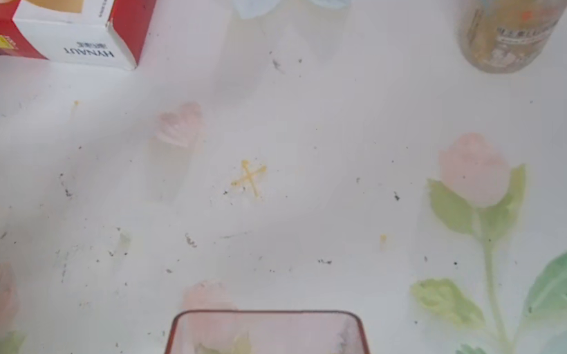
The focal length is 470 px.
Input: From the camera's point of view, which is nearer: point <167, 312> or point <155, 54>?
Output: point <167, 312>
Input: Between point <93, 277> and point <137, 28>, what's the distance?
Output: 6.8 in
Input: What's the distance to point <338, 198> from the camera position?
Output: 12.0 in
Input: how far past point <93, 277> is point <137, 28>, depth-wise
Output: 1.9 in
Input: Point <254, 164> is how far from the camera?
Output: 12.6 in
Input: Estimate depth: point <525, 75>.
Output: 12.6 in
